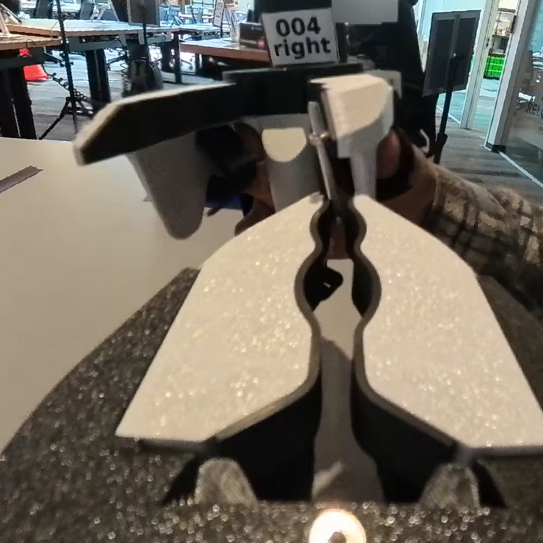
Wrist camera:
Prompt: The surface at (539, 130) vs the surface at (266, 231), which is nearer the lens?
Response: The surface at (266, 231)

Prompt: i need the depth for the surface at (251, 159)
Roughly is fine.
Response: 22 cm

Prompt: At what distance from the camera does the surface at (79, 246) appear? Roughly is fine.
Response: 47 cm

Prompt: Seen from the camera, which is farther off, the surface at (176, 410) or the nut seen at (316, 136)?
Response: The nut seen at (316, 136)

